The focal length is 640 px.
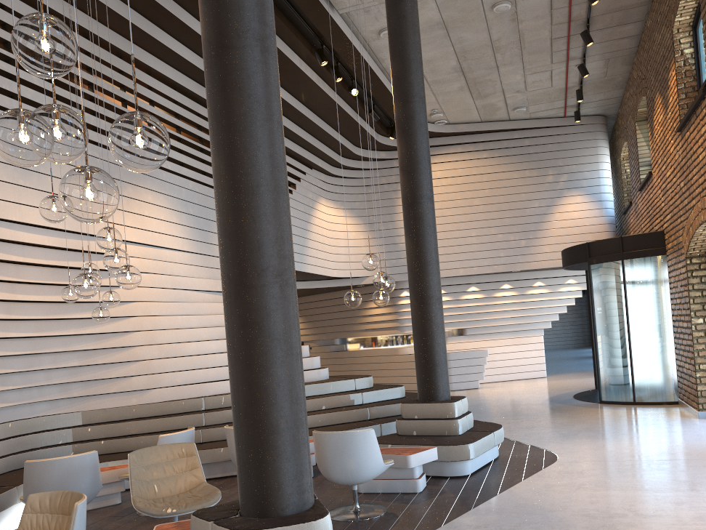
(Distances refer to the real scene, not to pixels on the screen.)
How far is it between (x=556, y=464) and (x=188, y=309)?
199 inches

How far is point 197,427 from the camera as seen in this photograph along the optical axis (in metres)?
7.81

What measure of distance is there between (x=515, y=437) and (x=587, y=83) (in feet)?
26.6

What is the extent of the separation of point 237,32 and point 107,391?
18.3ft

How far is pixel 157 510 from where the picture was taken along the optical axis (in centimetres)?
453

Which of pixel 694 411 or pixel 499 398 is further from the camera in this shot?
pixel 499 398

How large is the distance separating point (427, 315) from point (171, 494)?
345 cm

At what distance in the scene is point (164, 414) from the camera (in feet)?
25.5

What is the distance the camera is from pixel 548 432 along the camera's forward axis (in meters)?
8.45

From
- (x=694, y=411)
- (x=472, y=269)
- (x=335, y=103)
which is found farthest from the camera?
(x=472, y=269)

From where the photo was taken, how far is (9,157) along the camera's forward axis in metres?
1.91

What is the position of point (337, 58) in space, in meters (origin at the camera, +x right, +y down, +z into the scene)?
(-0.26, -3.37, 10.94)

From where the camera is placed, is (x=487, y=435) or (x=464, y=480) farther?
(x=487, y=435)

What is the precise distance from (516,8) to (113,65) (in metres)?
5.79

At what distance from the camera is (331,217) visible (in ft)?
49.2

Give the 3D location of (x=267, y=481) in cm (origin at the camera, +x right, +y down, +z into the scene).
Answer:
(-41, 103, 298)

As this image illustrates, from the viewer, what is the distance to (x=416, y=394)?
9.59 m

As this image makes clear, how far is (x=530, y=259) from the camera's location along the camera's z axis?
1509 centimetres

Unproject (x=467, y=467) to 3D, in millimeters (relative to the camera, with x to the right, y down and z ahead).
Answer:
(1171, 2060, 6379)

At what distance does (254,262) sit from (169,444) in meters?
2.84

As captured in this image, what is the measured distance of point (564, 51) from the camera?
11600mm

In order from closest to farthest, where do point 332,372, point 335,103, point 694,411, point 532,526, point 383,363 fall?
1. point 532,526
2. point 694,411
3. point 335,103
4. point 383,363
5. point 332,372

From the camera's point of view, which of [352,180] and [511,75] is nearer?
[511,75]
